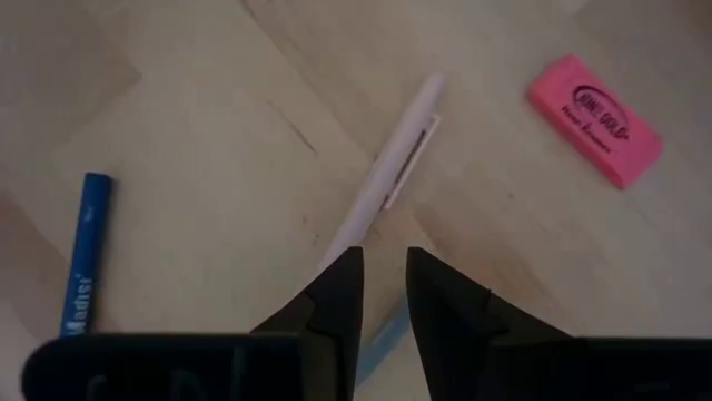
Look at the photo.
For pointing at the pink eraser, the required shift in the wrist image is up.
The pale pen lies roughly 4.3 centimetres from the fingertips.
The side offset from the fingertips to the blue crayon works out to 10.7 centimetres left.
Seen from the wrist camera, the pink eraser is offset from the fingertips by 7.3 centimetres right.
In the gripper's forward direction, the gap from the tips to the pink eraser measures 3.3 centimetres.
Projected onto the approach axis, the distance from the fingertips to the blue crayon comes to 1.7 centimetres.
